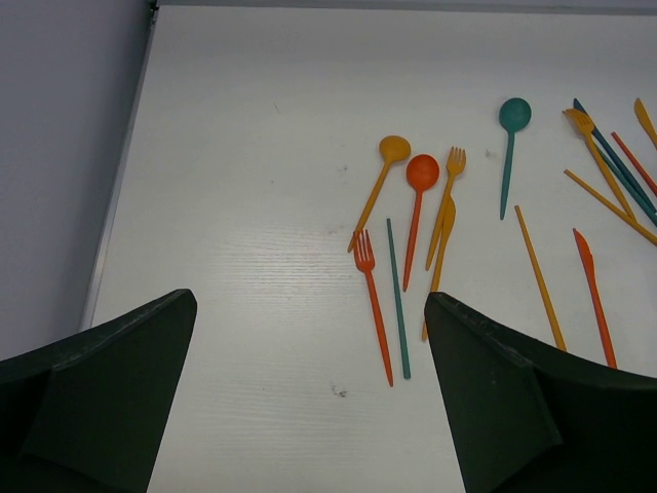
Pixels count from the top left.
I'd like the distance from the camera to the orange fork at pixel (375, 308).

The orange fork at pixel (375, 308) sits about 45.0cm away.

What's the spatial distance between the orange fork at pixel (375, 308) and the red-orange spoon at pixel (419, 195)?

That's roughly 15.4cm.

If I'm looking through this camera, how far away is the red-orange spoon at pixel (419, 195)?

Around 49.8cm.

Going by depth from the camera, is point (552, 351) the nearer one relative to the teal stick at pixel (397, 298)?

yes

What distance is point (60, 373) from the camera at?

It's roughly 7.5cm from the lens.

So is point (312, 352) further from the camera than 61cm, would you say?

no

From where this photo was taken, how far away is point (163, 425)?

Depth: 12.3cm.

